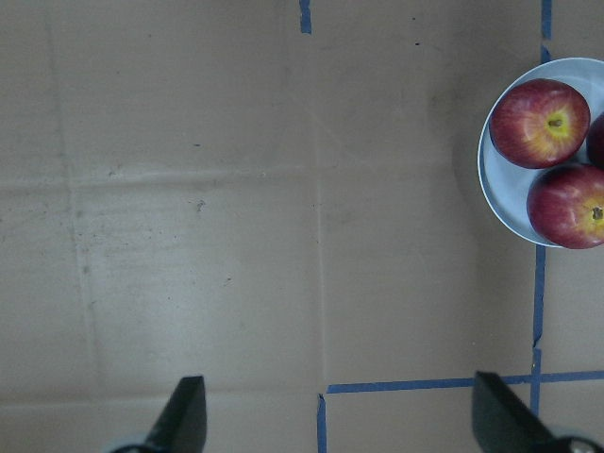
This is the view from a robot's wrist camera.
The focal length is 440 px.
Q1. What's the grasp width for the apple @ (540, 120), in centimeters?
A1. 7.7

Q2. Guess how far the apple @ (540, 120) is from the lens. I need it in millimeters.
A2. 368

